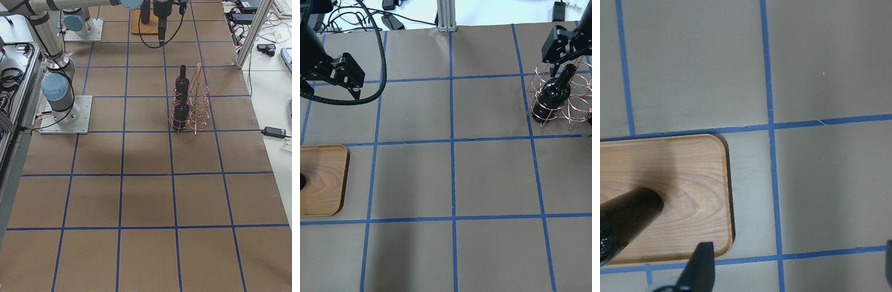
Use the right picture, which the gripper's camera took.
Compute the distance from the fingertips to the bottle @ <616, 218>. A rough figure will do.
approximately 12 inches
